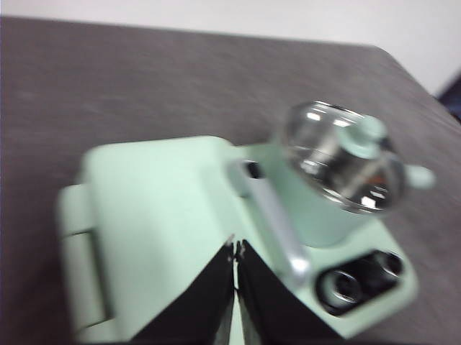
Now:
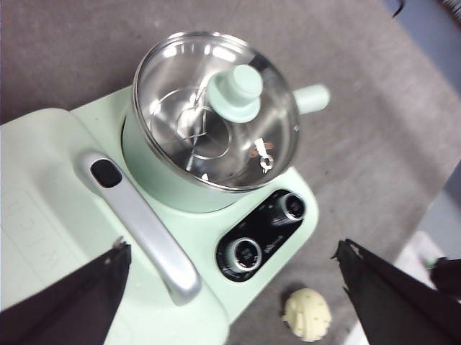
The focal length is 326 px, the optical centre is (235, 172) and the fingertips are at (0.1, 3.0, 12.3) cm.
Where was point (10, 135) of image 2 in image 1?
[184, 145]
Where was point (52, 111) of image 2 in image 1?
[215, 137]
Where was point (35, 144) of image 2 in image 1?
[201, 153]
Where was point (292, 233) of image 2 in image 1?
[389, 289]
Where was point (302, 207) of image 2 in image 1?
[400, 266]
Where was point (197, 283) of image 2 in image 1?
[307, 272]
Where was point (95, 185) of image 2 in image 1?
[242, 179]
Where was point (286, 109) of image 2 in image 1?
[390, 162]
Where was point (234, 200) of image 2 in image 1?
[340, 238]
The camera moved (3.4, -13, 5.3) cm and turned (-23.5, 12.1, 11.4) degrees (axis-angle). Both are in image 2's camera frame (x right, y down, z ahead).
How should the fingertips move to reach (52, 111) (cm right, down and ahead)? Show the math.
In image 1: (215, 137)
Lens distortion: small
With the camera's turn undone = (215, 137) rotated by (23.5, -12.1, -11.4) degrees = (112, -4)
Disparity in y = -4 - 111 = -115 px
Pixels from centre = -4 - 172 = -176 px
Depth = (focal length * move down - pixels from centre * move ahead) / disparity = (326 * (-13) - (-176) * 5.3) / (-115) = (-4238 - (-932.8)) / (-115) = -3305.2 / (-115) = 28.7 cm
Right of the camera ~ -15.9 cm
Down from the camera ~ -5.4 cm
From the fingertips = (right, down, depth) - fingertips = (-15.9, -5.4, 28.7) - (0.1, 3.0, 12.3) = (-16.0, -8.4, 16.4) cm
Between the fingers? no
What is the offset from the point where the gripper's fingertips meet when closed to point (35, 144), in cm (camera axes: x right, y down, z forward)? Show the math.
In image 1: (201, 153)
Lens distortion: small
With the camera's turn undone = (201, 153) rotated by (23.5, -12.1, -11.4) degrees = (101, 19)
Disparity in y = 19 - 144 = -125 px
Pixels from centre = 19 - 172 = -153 px
Depth = (focal length * move down - pixels from centre * move ahead) / disparity = (326 * (-13) - (-153) * 5.3) / (-125) = (-4238 - (-810.9)) / (-125) = -3427.1 / (-125) = 27.4 cm
Right of the camera = (x - centre x) * depth / focal length = (35 - 235) * 27.4 / 326 = -16.8 cm
Down from the camera = (y - centre y) * depth / focal length = (144 - 172) * 27.4 / 326 = -2.4 cm
From the fingertips = (right, down, depth) - fingertips = (-16.8, -2.4, 27.4) - (0.1, 3.0, 12.3) = (-16.9, -5.4, 15.1) cm
Between the fingers? no
